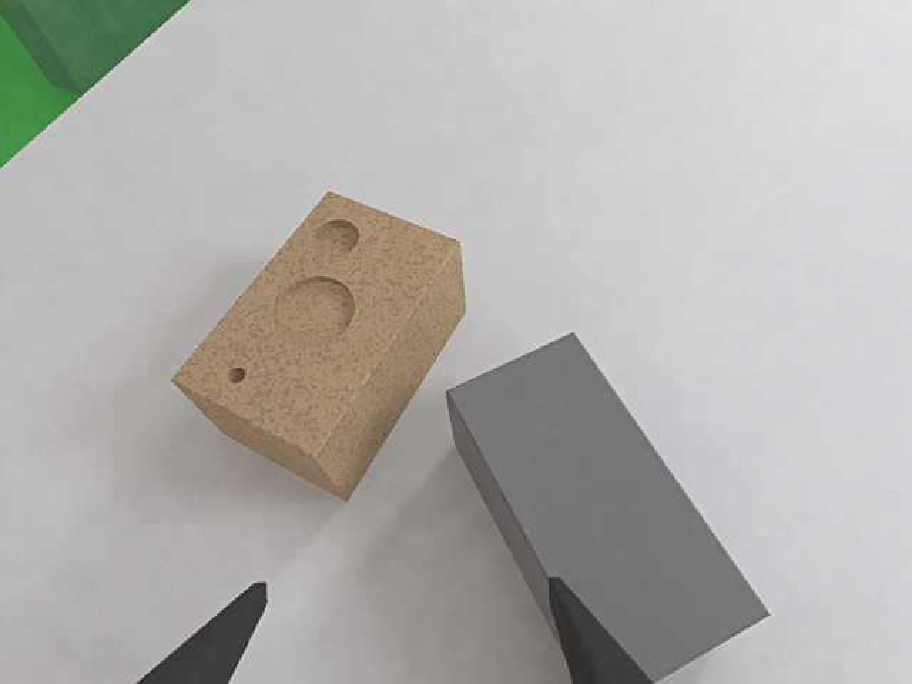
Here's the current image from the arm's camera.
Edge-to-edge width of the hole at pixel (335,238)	1.8 centimetres
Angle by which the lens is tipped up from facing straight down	31 degrees
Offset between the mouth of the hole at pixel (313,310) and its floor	0.3 centimetres
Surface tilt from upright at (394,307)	90 degrees
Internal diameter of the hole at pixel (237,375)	0.6 centimetres
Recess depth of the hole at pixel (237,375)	0.4 centimetres
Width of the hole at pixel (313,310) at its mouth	3.0 centimetres
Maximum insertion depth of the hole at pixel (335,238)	0.4 centimetres
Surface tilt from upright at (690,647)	89 degrees
